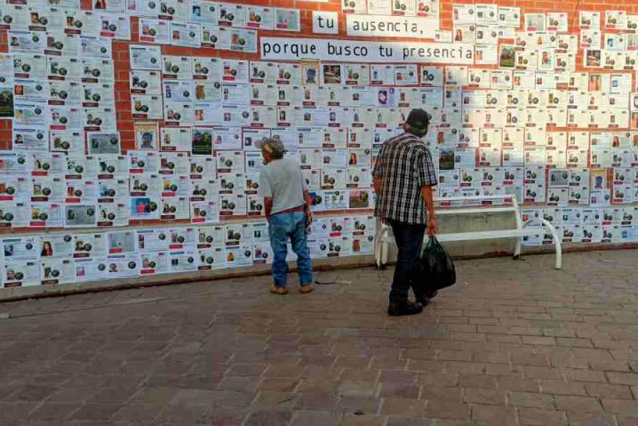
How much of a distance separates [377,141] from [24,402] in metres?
4.60

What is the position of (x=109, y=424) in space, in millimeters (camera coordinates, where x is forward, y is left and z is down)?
(3686, 1183, 1197)

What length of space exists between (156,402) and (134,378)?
18.4 inches

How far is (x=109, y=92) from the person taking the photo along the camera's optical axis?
638 centimetres

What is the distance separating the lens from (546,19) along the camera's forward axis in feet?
25.2

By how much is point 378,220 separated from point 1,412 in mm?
4505

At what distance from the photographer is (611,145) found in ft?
26.3

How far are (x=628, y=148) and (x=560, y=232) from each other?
55.3 inches

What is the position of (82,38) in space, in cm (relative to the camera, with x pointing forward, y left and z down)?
(621, 228, -168)

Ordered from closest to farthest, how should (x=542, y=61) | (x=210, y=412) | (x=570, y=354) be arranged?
1. (x=210, y=412)
2. (x=570, y=354)
3. (x=542, y=61)

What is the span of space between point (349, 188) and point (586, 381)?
380 centimetres

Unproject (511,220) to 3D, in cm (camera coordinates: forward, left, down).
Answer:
(789, -240, 9)

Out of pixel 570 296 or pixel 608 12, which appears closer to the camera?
pixel 570 296

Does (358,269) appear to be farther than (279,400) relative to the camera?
Yes

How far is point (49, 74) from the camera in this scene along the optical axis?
6168 millimetres

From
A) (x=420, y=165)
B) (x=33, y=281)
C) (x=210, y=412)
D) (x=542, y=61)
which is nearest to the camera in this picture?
(x=210, y=412)

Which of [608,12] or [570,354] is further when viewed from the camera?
[608,12]

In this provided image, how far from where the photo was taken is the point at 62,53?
6179 millimetres

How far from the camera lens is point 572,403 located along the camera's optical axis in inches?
147

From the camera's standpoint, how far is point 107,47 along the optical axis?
631 cm

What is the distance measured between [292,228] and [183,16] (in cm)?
243

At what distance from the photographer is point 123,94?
6424 mm

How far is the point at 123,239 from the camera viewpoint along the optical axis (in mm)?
6622
